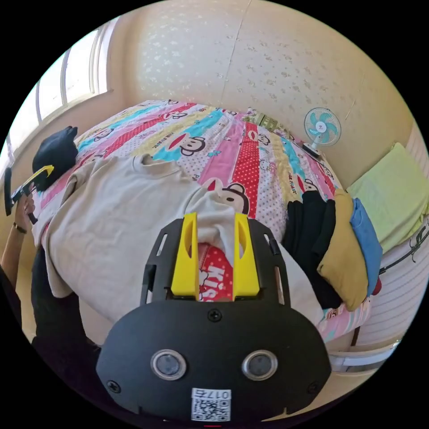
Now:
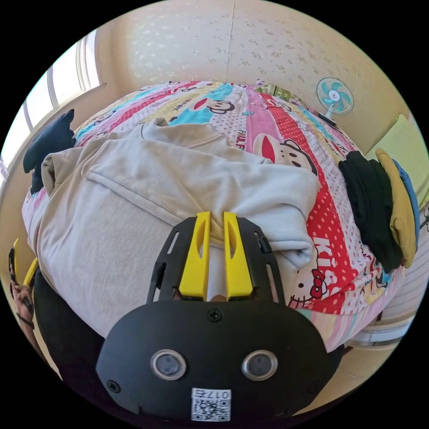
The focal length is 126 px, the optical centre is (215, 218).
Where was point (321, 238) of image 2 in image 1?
[216, 269]
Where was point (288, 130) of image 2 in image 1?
[243, 171]
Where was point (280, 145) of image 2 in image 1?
[222, 190]
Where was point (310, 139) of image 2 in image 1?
[263, 180]
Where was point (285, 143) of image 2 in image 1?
[229, 187]
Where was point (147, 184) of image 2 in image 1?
[117, 221]
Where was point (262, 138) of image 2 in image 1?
[210, 182]
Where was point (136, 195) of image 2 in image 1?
[111, 225]
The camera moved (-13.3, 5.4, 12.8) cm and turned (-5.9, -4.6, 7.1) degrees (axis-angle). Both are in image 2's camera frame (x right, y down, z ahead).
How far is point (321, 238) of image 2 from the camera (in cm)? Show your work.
In image 1: (216, 269)
Lens distortion: too large to triangulate
Depth by eye ≈ 15.8 cm
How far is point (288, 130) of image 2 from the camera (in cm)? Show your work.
In image 1: (243, 171)
Lens distortion: too large to triangulate
Depth by eye ≈ 34.3 cm
